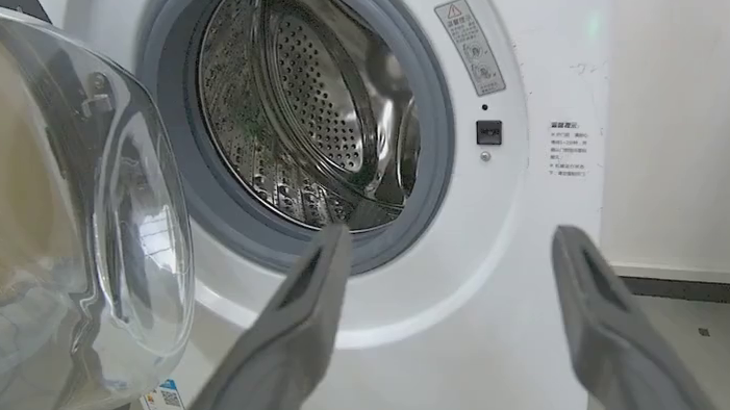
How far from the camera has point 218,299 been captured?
0.64m

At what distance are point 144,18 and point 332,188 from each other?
464 millimetres

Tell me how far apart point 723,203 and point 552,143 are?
62.8 centimetres

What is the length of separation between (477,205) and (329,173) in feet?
1.69

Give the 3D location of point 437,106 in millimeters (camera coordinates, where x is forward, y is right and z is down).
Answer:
(445, 64, -87)

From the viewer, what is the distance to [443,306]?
0.52m

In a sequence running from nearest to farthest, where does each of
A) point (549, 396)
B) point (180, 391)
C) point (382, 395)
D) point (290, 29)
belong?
point (549, 396) → point (382, 395) → point (180, 391) → point (290, 29)

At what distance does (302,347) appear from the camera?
84 mm

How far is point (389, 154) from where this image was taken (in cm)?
88.7

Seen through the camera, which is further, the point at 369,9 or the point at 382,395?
the point at 382,395

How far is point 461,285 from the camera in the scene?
19.94 inches

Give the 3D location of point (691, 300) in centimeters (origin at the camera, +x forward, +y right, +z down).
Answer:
(90.5, 63.0, 18.5)

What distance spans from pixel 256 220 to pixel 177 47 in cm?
20.4

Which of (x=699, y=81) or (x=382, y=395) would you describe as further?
(x=699, y=81)

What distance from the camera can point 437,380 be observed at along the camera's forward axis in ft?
1.81

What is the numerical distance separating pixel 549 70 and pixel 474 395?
1.158ft

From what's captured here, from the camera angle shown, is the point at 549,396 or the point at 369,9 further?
the point at 549,396

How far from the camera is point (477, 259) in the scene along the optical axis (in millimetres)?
489

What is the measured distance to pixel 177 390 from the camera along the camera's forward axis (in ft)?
2.38

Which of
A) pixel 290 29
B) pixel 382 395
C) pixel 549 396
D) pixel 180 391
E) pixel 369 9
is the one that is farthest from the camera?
pixel 290 29

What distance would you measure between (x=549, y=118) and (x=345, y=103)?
0.54m

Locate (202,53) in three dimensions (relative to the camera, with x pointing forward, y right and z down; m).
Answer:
(0.600, -0.177, -0.169)

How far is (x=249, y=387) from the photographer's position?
74 mm
